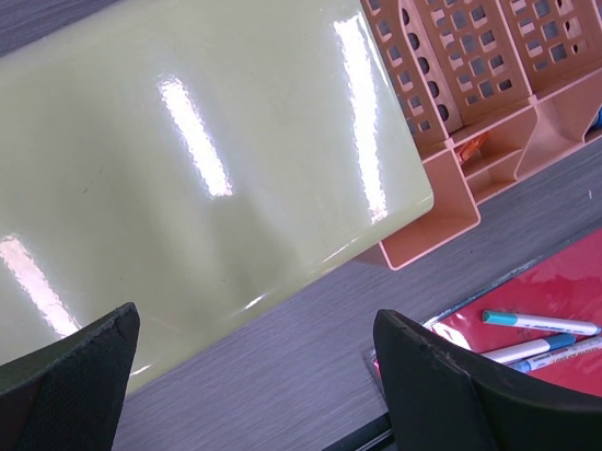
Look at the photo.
From the end effector fingertips to the marker at (494, 317) it is 34.9 cm.
From the end effector fingertips to the red notebook it is 43.3 cm.
